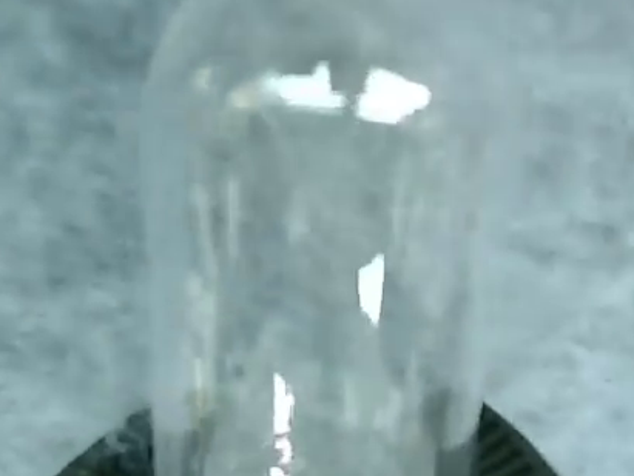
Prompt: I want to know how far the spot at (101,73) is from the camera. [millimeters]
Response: 98

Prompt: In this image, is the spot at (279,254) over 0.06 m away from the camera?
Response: Yes.

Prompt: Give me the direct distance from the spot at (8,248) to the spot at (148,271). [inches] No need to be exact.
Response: 1

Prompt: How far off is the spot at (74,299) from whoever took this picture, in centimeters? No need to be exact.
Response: 11

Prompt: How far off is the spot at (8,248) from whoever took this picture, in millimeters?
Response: 108

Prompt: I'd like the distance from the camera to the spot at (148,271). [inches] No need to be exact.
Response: 4

